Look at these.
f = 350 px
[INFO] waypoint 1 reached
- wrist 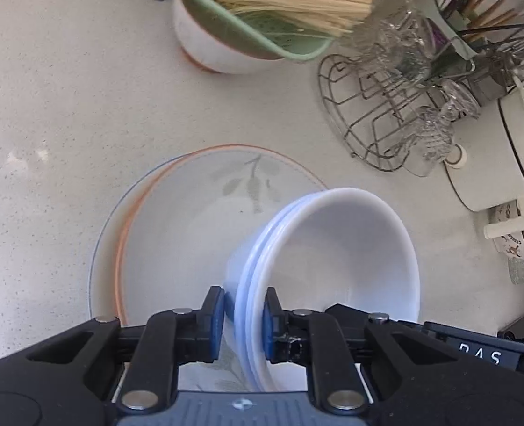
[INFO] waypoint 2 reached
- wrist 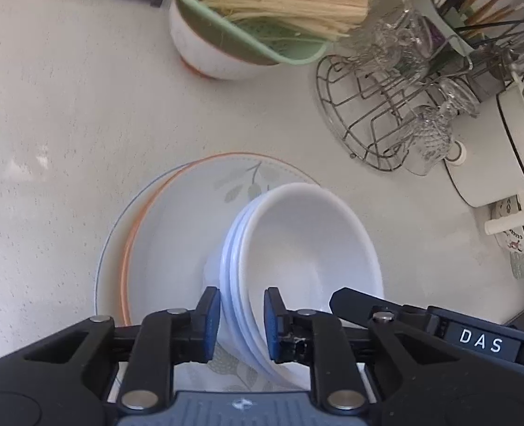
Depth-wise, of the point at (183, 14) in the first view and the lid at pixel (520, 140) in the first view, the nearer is the point at (183, 14) in the first view.
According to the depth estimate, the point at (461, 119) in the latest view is 51 cm from the camera.
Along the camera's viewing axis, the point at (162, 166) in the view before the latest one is 24 cm out.
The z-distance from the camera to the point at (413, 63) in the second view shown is 36 cm.
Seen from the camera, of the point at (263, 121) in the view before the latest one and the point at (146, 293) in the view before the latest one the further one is the point at (263, 121) in the view before the latest one.
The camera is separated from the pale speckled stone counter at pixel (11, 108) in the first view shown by 20 cm.
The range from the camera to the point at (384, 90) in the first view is 47 cm.
